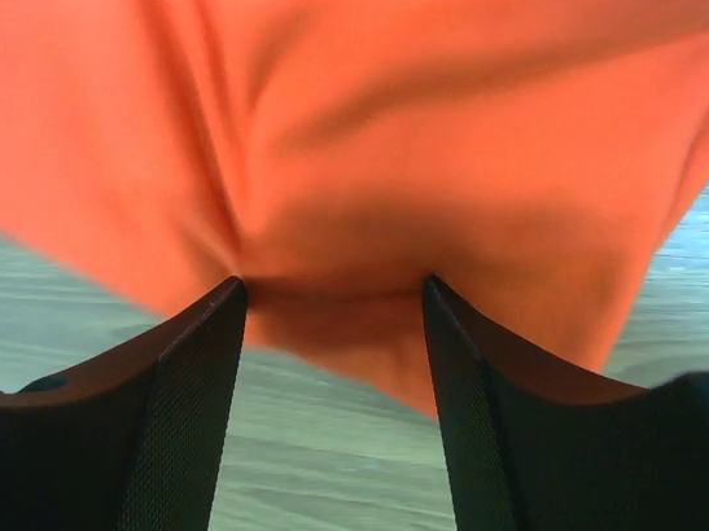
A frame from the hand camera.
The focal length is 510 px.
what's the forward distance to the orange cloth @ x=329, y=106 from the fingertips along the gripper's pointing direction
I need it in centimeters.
3.6
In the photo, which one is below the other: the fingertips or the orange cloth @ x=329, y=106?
the fingertips
